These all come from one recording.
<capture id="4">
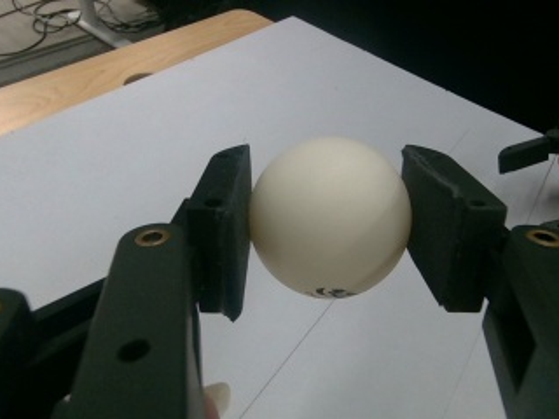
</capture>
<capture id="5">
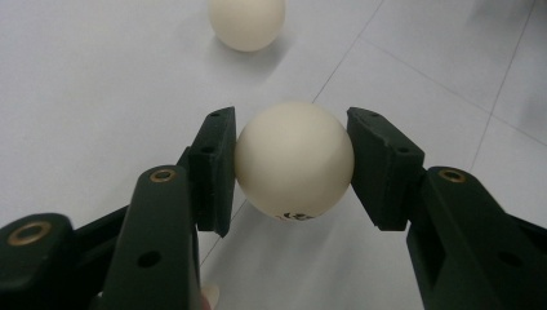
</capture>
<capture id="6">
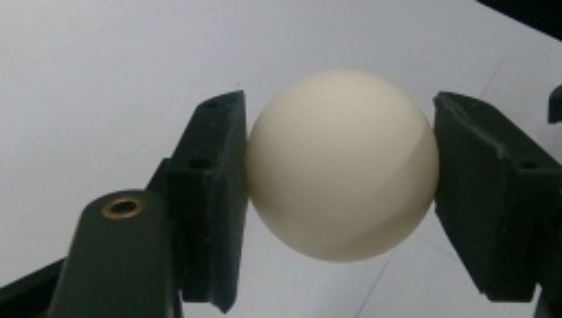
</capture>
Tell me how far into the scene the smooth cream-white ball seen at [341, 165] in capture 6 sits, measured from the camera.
Roughly 0.099 meters.

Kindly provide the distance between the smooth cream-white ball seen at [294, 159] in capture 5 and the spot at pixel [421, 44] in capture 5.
Roughly 0.156 meters.

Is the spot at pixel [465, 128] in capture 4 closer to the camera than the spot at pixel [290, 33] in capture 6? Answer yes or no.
No.

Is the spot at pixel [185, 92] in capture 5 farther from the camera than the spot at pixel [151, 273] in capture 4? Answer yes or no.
Yes.

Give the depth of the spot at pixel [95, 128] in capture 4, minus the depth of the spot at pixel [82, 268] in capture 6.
0.286 meters.

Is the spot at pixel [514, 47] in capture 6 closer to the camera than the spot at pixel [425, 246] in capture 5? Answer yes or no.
No.

